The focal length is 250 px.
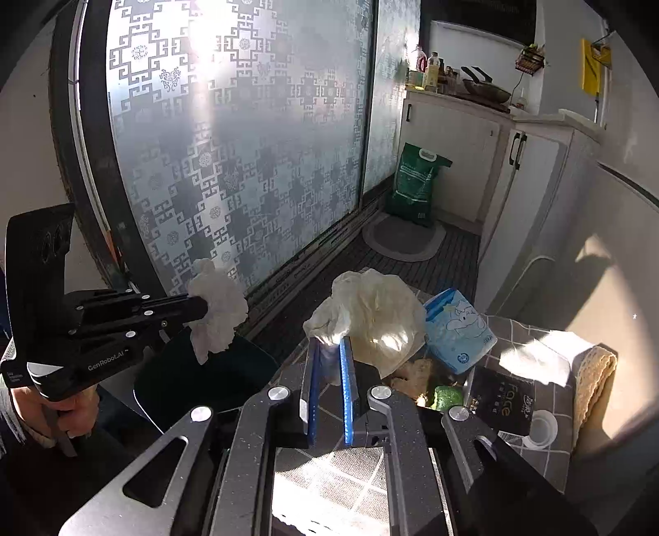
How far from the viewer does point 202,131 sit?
0.36 metres

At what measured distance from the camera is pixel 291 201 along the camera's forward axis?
69.5 centimetres

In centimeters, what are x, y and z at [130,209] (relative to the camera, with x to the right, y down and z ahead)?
(-32.2, -11.1, 30.4)

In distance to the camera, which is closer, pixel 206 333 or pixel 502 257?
pixel 206 333

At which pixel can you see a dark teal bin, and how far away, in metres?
(206, 375), 0.494 metres

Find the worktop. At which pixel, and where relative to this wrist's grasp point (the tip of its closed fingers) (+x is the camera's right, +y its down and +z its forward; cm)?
[531, 342], offset (23.3, 3.8, 8.5)

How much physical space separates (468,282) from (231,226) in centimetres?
93.5

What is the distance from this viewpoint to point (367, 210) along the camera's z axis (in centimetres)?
121.7

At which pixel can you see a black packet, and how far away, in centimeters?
(501, 406), 15.5 centimeters

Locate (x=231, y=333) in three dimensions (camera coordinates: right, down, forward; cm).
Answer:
(-7.8, 4.5, 18.9)

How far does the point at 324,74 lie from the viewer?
547 mm

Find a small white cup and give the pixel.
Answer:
(540, 429)

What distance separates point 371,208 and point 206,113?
1008 millimetres

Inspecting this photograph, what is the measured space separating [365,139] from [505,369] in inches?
38.54

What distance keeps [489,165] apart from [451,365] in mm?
1278

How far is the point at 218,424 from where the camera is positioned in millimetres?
67

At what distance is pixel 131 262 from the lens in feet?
1.11

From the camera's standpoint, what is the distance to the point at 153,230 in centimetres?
36.5

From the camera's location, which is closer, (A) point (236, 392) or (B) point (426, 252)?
(A) point (236, 392)

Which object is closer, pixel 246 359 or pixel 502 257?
pixel 246 359

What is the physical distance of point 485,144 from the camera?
3.180 feet
